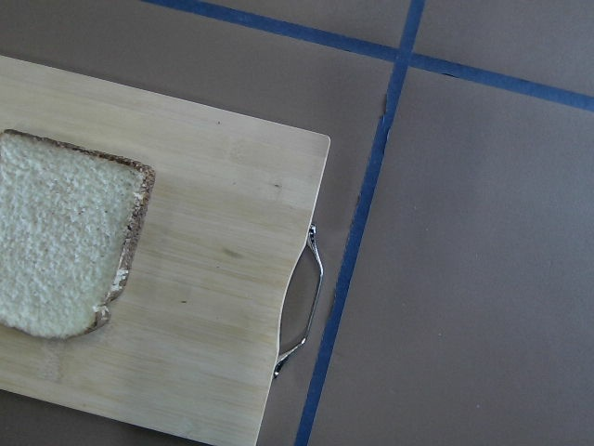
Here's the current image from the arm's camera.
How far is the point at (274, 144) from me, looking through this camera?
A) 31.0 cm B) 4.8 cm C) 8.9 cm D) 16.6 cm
A) 31.0 cm
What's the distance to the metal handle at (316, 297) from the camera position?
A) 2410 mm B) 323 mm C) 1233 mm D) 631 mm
B) 323 mm
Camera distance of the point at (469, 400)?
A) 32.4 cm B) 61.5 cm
A) 32.4 cm
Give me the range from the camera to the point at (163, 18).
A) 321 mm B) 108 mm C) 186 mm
A) 321 mm
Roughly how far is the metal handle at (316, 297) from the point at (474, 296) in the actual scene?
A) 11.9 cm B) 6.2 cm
A) 11.9 cm
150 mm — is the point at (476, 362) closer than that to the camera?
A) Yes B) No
B) No
